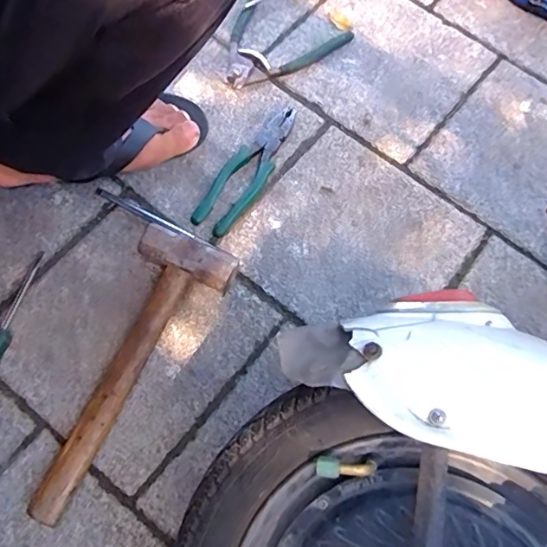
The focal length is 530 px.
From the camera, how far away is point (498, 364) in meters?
0.353

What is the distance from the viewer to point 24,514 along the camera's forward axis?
517 millimetres

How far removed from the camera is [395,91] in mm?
719

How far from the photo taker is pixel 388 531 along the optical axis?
1.155ft

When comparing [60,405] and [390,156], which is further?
[390,156]

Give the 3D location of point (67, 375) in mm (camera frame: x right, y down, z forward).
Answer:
(-218, 108, 567)

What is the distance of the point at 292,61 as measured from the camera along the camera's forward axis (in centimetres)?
72.3

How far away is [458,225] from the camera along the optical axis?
65.4cm

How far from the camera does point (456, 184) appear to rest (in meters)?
0.673

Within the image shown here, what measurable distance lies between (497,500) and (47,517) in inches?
15.60

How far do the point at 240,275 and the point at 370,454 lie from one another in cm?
29.0

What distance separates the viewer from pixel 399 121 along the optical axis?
702 mm

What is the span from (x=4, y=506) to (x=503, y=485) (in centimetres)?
45.2

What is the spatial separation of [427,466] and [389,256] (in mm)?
332

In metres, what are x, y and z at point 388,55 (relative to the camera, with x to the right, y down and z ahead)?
(0.160, -0.303, 0.740)

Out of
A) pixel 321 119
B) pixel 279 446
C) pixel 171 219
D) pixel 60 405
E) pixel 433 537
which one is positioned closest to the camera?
pixel 433 537

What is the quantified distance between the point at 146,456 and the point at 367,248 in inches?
13.31

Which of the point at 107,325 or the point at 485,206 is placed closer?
the point at 107,325

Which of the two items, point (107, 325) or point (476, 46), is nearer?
point (107, 325)

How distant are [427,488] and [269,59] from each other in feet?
1.957

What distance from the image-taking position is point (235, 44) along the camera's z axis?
0.714m

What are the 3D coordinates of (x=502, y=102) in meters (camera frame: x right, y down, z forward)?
(0.312, -0.233, 0.722)

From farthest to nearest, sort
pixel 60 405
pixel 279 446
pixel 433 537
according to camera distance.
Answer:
1. pixel 60 405
2. pixel 279 446
3. pixel 433 537
